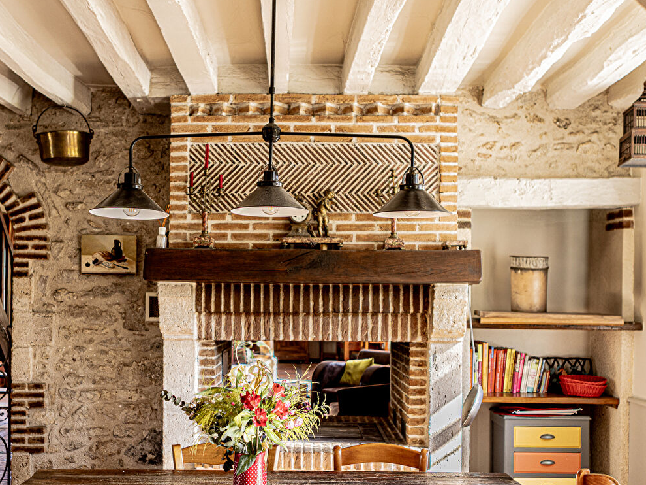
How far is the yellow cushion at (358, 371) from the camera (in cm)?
673.8
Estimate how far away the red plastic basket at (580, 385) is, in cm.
425.0
